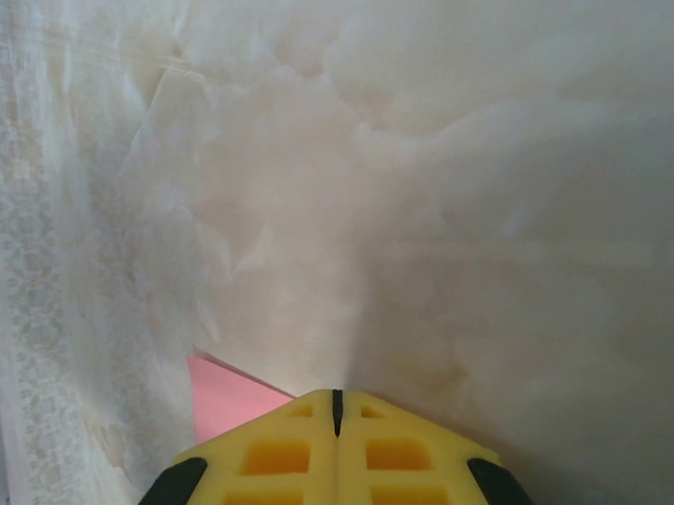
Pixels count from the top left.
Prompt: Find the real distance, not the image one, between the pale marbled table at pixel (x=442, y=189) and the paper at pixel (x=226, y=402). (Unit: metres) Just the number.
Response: 0.101

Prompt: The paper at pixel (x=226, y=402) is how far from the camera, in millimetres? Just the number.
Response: 135

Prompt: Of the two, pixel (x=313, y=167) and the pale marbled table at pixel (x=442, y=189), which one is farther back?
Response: pixel (x=313, y=167)

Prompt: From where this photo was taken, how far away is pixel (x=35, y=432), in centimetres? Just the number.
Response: 40.5

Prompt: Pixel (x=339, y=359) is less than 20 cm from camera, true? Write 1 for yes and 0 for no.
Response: 1

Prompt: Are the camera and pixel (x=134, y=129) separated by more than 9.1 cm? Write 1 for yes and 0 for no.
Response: 1

